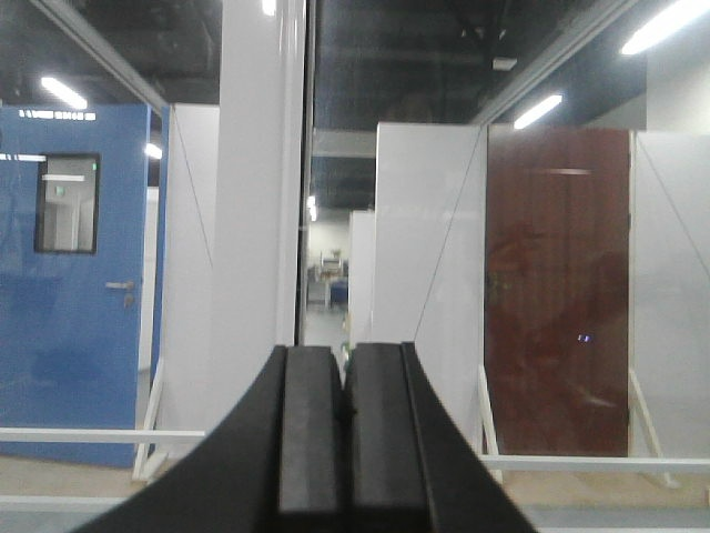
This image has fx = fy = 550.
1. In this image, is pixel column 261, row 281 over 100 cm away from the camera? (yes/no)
No.
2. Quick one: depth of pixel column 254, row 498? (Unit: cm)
7
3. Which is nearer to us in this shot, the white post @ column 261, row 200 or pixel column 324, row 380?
pixel column 324, row 380
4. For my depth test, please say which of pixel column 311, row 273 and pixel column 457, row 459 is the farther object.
pixel column 311, row 273
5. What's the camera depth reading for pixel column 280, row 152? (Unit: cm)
47
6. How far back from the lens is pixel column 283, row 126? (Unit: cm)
47
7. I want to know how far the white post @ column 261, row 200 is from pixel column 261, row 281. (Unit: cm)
7
